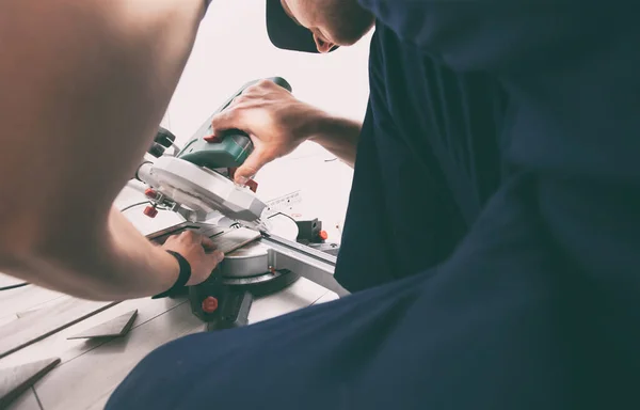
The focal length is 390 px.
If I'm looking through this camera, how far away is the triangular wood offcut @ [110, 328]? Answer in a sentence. The camera is 82.5 cm from the triangular wood offcut @ [110, 328].
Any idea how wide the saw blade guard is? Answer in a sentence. I'd put it at 9.0 cm.
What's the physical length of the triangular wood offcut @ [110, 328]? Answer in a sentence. I'd put the triangular wood offcut @ [110, 328] at 14.5 cm.
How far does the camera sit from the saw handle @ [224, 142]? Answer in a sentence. It's 80.4 cm away.
